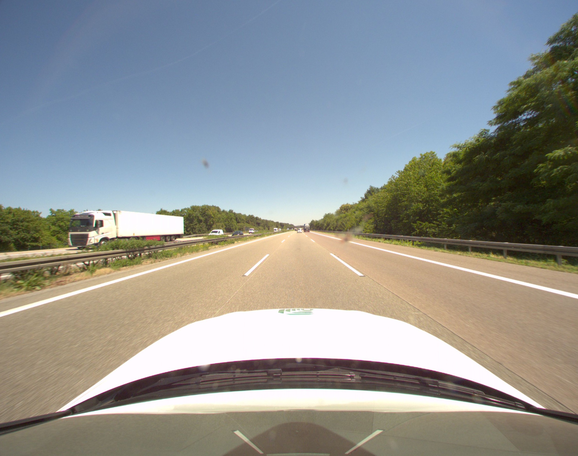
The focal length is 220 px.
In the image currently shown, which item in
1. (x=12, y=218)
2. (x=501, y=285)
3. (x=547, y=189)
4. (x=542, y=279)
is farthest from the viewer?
(x=12, y=218)

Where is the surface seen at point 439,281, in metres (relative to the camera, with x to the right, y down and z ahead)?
(4.00, 1.48, 5.91)

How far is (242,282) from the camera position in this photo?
6.18 meters

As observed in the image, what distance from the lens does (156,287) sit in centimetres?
576

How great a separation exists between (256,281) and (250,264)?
3.04 meters

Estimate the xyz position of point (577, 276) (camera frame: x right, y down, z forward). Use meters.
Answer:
(8.23, 1.42, 6.25)

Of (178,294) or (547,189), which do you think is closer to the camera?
(178,294)

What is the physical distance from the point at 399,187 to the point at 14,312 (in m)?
34.3

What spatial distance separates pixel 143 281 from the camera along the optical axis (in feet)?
21.3

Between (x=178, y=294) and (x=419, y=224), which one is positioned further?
(x=419, y=224)

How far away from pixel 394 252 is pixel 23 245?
72.0 meters

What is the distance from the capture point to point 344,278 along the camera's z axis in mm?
6443

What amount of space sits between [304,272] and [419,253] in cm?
804

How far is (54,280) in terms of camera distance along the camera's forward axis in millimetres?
6790

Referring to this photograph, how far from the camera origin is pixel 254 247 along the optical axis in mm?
18622

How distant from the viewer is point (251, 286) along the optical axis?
566cm

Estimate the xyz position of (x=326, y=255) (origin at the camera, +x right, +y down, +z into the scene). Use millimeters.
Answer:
(1788, 1553, 11599)

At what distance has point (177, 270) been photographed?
26.6 feet

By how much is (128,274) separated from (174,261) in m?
3.13

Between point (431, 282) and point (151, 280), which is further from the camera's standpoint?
point (151, 280)

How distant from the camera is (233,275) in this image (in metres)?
7.13

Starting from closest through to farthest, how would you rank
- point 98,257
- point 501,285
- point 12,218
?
point 501,285, point 98,257, point 12,218

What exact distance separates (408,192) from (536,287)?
26844mm
